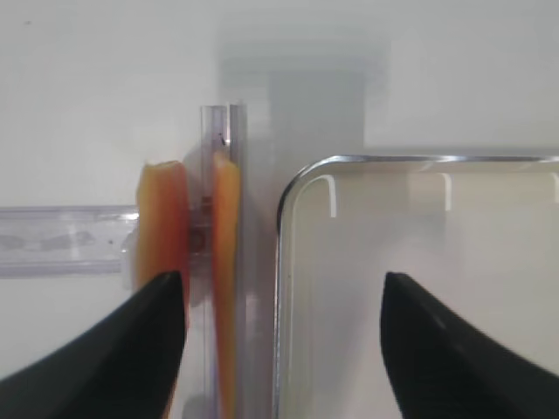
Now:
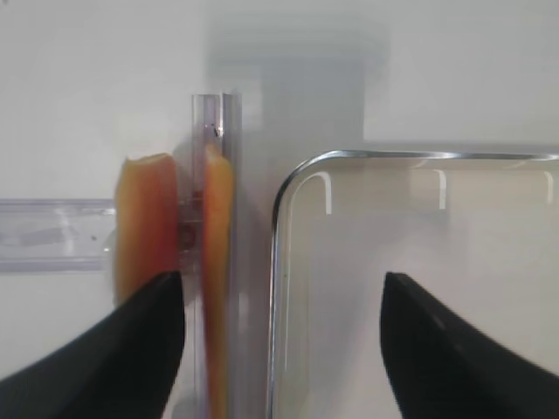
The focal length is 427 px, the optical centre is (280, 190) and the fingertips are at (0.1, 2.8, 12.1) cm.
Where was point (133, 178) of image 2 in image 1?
[152, 181]
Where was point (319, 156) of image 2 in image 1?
[320, 162]
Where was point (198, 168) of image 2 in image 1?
[207, 174]
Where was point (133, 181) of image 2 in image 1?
[152, 183]
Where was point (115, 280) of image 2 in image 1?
[135, 280]
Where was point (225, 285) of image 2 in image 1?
[233, 285]
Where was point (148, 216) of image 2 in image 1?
[165, 215]
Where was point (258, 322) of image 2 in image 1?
[265, 321]
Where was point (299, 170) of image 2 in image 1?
[301, 175]
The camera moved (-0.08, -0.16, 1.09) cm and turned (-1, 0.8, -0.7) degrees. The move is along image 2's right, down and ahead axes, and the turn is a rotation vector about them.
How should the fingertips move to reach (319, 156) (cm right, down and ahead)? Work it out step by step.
Match in image 1: (320, 162)
Lens distortion: small
Without the rotation = (320, 162) rotated by (1, -0.8, 0.7) degrees = (314, 155)
Parallax in x = 314 - 319 = -5 px, too small to triangulate
Depth by eye ≈ 20.1 cm
Right of the camera = (x - centre x) * depth / focal length = (319 - 280) * 20.1 / 427 = 1.8 cm
Down from the camera = (y - centre y) * depth / focal length = (156 - 190) * 20.1 / 427 = -1.6 cm
Offset = (right, down, depth) - fingertips = (1.8, -1.6, 20.1) - (0.1, 2.8, 12.1) = (1.7, -4.4, 8.0) cm
Between the fingers? no
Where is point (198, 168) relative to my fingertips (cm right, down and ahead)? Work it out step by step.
Match in image 1: (207, 174)
Lens distortion: small
Without the rotation = (207, 174) rotated by (1, -0.8, 0.7) degrees = (201, 166)
Parallax in x = 201 - 198 = 3 px, too small to triangulate
Depth by eye ≈ 20.4 cm
Right of the camera = (x - centre x) * depth / focal length = (198 - 280) * 20.4 / 427 = -3.9 cm
Down from the camera = (y - centre y) * depth / focal length = (168 - 190) * 20.4 / 427 = -1.1 cm
Offset = (right, down, depth) - fingertips = (-3.9, -1.1, 20.4) - (0.1, 2.8, 12.1) = (-4.0, -3.9, 8.3) cm
Between the fingers? no
